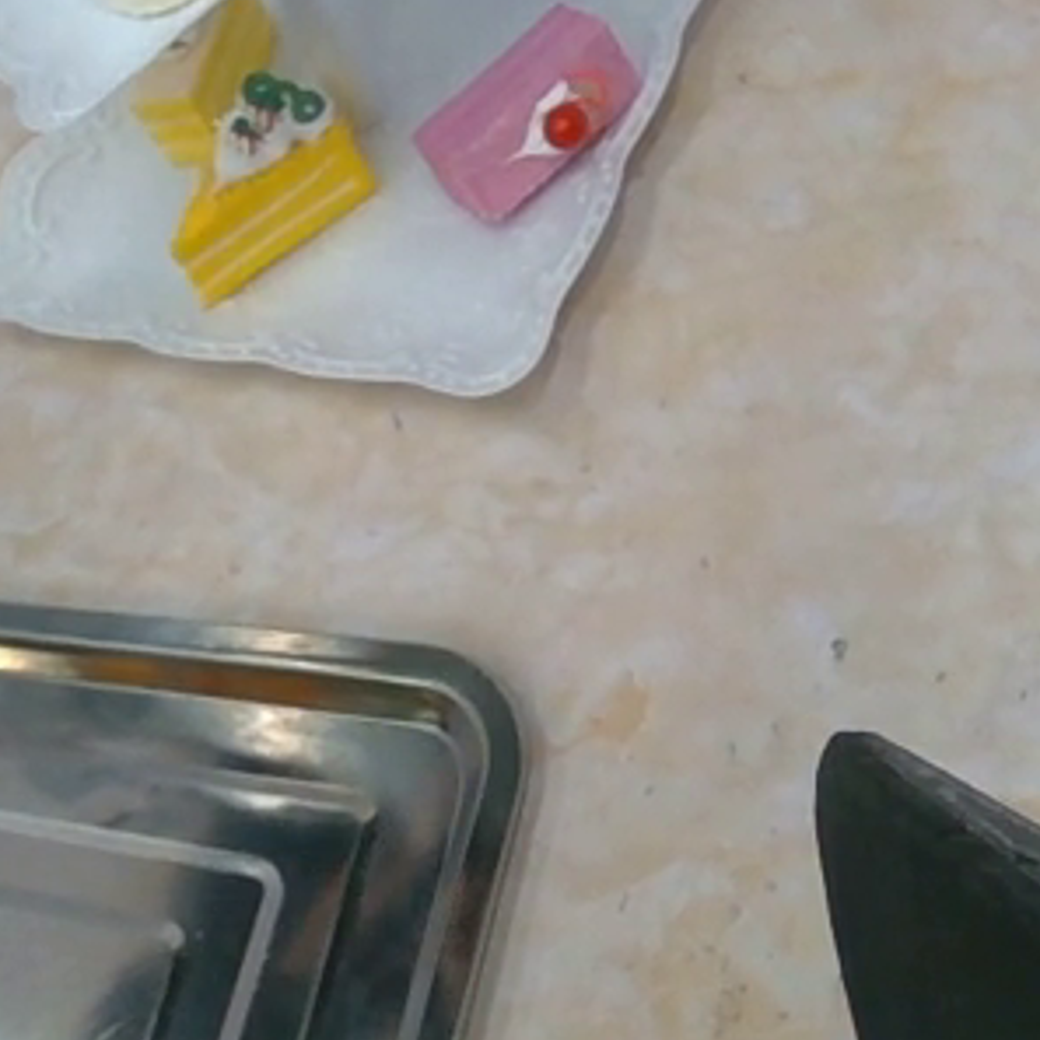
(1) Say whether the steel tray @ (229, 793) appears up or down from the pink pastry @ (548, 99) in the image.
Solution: Down
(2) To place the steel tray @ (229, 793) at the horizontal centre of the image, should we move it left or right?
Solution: Right
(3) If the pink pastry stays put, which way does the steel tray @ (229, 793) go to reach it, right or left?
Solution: Right
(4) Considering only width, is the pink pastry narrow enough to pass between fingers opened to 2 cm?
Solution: No
